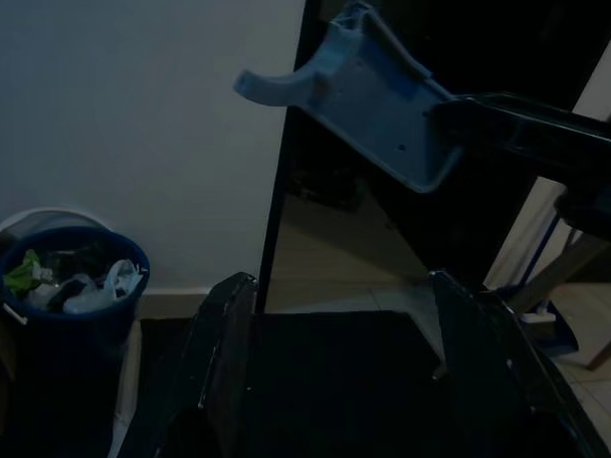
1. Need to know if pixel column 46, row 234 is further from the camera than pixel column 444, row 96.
Yes.
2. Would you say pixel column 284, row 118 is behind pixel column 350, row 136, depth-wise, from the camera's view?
Yes.
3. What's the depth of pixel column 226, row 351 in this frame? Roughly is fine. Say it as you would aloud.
Eight centimetres.
